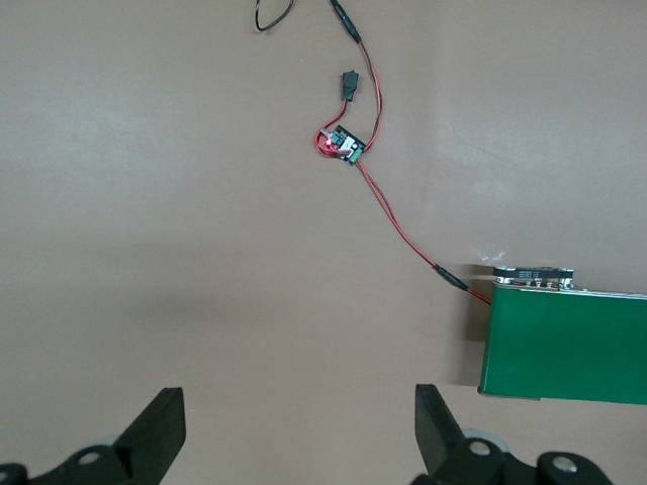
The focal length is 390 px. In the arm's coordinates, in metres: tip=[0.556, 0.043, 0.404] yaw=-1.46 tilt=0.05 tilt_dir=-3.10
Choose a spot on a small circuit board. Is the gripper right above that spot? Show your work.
Small circuit board: at (347, 143)
Spot straight below the gripper: (320, 249)
Gap right in the image ~ 0.040 m
Gap up in the image ~ 0.150 m
Image right, in the arm's axes = (cos(yaw), sin(yaw)) = (cos(-1.46), sin(-1.46)) = (0.111, -0.994)
Image up, in the arm's axes = (-sin(yaw), cos(yaw)) = (0.994, 0.111)
Move = gap right * image right + gap up * image up = 0.040 * (0.111, -0.994) + 0.150 * (0.994, 0.111) = (0.154, -0.023) m
Target = tip + move = (0.556, 0.043) + (0.154, -0.023) = (0.710, 0.020) m
Distance to move = sqrt(0.154**2 + (-0.023)**2) = 0.156 m
Lined up (within 0.02 m)? 0.156 >= 0.02, so no
